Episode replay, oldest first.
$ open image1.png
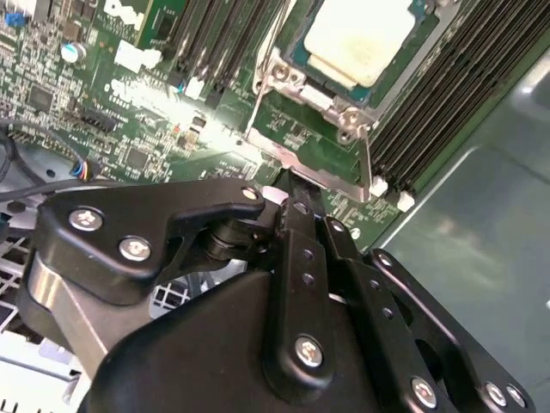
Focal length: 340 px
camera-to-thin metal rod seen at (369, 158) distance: 8 in.
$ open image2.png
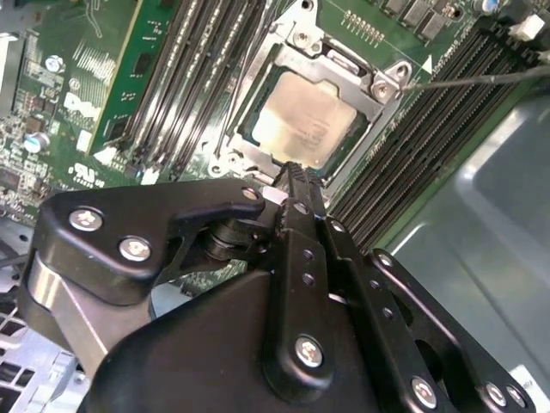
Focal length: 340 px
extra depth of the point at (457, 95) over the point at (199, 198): 3 in.
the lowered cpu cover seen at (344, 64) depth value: 6 in.
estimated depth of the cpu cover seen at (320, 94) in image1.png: 7 in.
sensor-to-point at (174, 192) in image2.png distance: 4 in.
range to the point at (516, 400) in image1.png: 3 in.
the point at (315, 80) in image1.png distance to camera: 7 in.
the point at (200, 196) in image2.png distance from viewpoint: 4 in.
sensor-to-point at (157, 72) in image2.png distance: 6 in.
